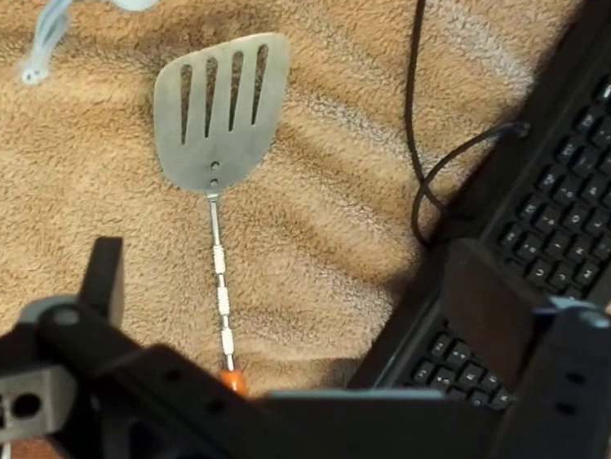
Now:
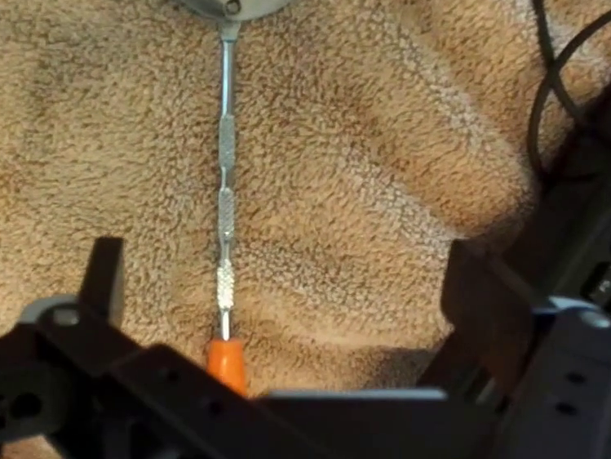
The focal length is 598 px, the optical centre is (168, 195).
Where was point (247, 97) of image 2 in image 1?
[228, 231]
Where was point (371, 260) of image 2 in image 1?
[317, 312]
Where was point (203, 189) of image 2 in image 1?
[207, 287]
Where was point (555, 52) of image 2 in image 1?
[425, 172]
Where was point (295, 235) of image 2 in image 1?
[268, 302]
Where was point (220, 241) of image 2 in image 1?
[221, 314]
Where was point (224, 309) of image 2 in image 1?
[228, 353]
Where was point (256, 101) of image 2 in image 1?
[234, 232]
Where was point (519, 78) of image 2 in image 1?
[404, 188]
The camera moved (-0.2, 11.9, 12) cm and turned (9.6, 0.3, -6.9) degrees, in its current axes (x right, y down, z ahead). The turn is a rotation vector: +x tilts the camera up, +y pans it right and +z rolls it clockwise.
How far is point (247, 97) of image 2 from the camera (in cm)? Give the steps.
Match in image 1: (228, 231)
Lens distortion: small
With the camera's turn undone = (228, 231) rotated by (-9.6, -0.3, 6.9) degrees = (215, 340)
Disparity in y = 340 - 97 = 243 px
Pixels from centre = 340 - 195 = 145 px
Depth = (focal length × move down - pixels from centre × move ahead) / disparity = (598 × 11.9 - 145 × 12) / 243 = (7116.2 - 1740) / 243 = 5376.2 / 243 = 22.1 cm
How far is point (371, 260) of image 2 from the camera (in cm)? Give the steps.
Match in image 1: (317, 312)
Lens distortion: small
With the camera's turn undone = (317, 312) rotated by (-9.6, -0.3, 6.9) degrees = (299, 438)
Disparity in y = 438 - 260 = 178 px
Pixels from centre = 438 - 195 = 243 px
Depth = (focal length × move down - pixels from centre × move ahead) / disparity = (598 × 11.9 - 243 × 12) / 178 = (7116.2 - 2916) / 178 = 4200.2 / 178 = 23.6 cm
